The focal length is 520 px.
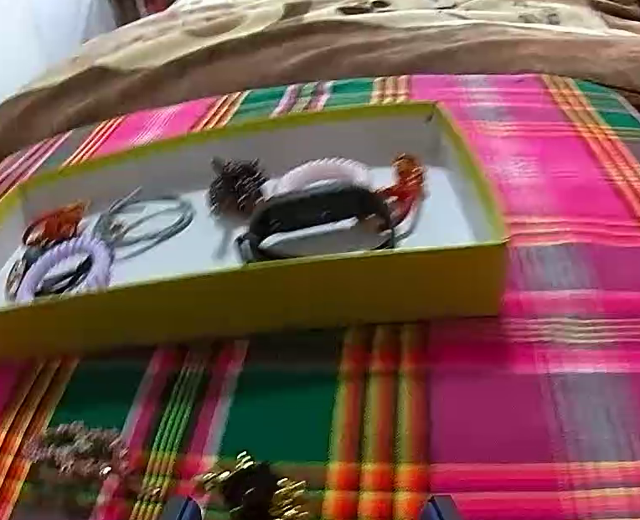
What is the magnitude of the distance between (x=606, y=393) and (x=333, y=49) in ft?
2.467

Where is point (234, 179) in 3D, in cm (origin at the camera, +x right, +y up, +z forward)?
(-4.3, 4.3, 26.4)

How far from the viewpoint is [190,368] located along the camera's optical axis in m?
0.189

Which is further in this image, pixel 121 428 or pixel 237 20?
pixel 237 20

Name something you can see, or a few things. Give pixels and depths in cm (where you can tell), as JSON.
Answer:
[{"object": "pink beaded bracelet", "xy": [80, 450]}, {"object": "black wristband", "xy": [316, 216], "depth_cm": 23.3}, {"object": "yellow-green tray", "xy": [210, 321], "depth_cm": 19.0}]

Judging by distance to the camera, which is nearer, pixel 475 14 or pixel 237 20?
pixel 475 14

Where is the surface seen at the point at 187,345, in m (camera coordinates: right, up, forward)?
(-0.053, -0.033, 0.199)

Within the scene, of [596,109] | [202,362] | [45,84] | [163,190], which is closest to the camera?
[202,362]

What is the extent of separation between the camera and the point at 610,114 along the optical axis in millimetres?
345

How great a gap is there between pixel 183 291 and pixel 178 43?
2.966 feet

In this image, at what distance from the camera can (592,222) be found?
23.0 centimetres

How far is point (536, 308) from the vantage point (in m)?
0.188

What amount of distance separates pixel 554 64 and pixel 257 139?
59.4cm

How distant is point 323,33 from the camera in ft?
2.884

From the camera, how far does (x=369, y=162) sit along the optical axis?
0.299 metres

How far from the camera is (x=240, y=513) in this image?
0.131m

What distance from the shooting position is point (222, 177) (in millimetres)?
265

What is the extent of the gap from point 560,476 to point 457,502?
0.033 m
